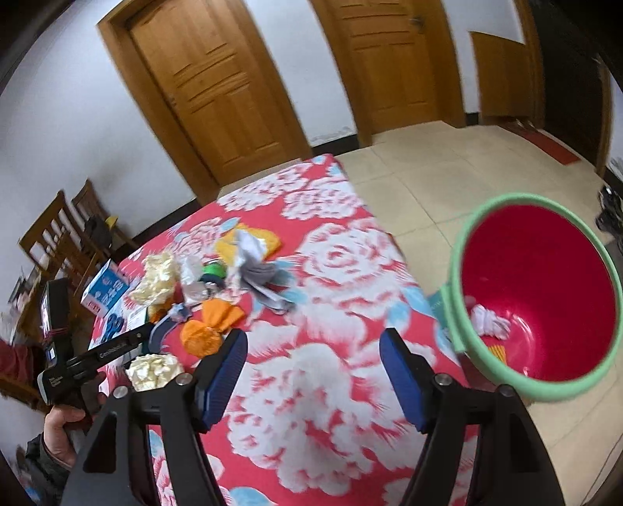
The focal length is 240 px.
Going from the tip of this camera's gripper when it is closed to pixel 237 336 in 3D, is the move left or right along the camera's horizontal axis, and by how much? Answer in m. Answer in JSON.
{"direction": "left", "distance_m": 0.036}

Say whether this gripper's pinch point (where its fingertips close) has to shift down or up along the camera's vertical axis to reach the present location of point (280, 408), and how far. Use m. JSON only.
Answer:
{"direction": "down", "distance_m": 0.067}

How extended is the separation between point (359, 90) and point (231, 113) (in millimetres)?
968

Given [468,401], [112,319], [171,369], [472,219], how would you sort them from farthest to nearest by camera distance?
[112,319] → [472,219] → [171,369] → [468,401]

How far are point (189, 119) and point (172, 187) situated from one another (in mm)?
580

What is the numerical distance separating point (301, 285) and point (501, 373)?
0.200m

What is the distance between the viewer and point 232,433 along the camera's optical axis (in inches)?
5.96

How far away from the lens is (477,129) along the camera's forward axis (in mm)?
1367

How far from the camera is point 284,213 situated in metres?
0.317

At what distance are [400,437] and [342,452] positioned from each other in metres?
0.038

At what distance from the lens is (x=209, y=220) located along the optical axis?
15.44 inches

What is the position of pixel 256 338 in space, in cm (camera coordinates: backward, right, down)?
(-20.5, -5.0, 6.0)

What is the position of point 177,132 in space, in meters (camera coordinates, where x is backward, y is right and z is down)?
(-1.439, -1.068, -1.090)

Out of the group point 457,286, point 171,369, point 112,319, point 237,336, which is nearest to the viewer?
point 237,336

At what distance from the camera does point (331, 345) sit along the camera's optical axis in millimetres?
177

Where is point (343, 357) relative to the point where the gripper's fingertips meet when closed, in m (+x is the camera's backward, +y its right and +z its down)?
(-0.038, 0.022, 0.028)

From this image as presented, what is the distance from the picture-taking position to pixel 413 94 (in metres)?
1.443

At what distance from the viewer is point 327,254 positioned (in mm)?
240

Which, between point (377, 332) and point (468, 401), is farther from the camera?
point (377, 332)

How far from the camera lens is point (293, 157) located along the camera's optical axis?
5.876 feet

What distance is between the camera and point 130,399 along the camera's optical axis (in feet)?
0.187

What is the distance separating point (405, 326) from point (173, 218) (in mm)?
2191

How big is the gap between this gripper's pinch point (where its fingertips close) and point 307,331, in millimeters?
65

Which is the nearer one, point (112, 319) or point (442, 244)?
point (112, 319)

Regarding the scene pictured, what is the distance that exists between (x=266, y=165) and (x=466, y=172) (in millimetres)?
1516

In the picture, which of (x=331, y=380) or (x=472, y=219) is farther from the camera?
(x=472, y=219)

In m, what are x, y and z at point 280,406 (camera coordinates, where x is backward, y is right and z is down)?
(-0.158, -0.024, 0.102)
